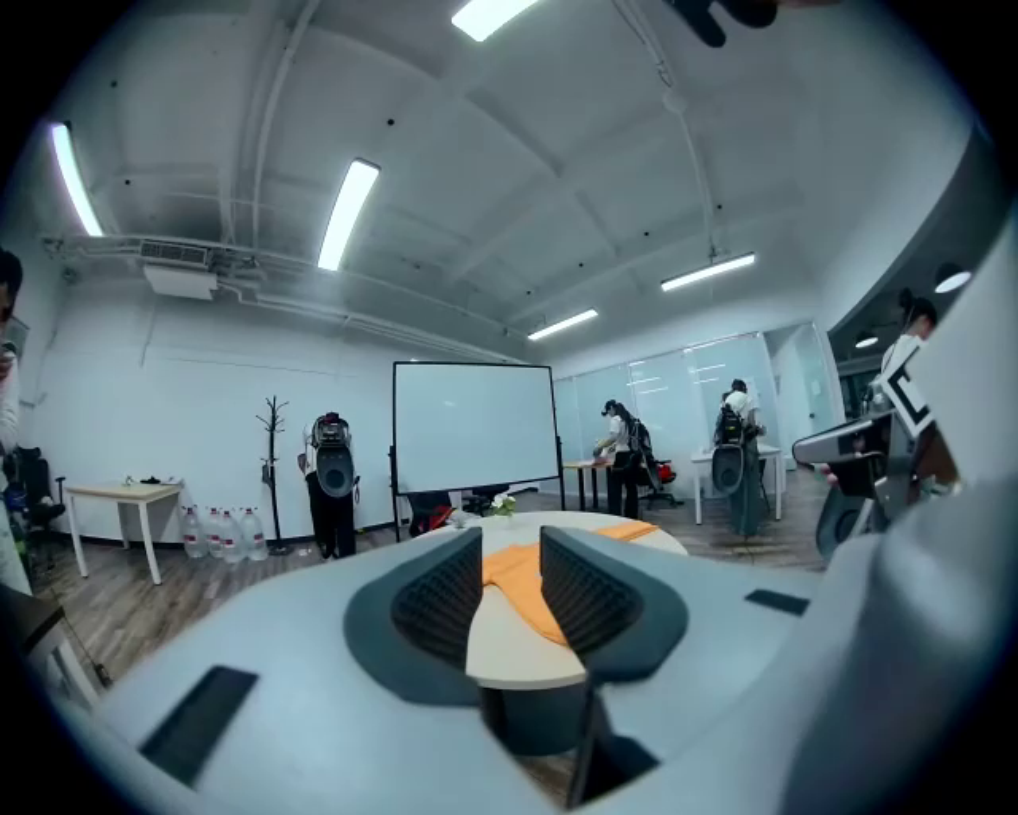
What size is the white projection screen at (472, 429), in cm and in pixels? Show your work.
True span ≈ 117.9 cm
Edges: (393, 429), (555, 429)
Apparent span = 555 − 393 = 162 px
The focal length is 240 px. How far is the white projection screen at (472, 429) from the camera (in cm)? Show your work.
Depth = focal length × true span / apparent span = 240 × 117.9 / 162 = 174.7 cm
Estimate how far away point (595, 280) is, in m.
3.336
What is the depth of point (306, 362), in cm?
253.2
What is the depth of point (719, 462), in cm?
184.1
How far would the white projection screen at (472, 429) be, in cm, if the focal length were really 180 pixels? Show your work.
Depth = focal length × true span / apparent span = 180 × 117.9 / 162 = 131.0 cm
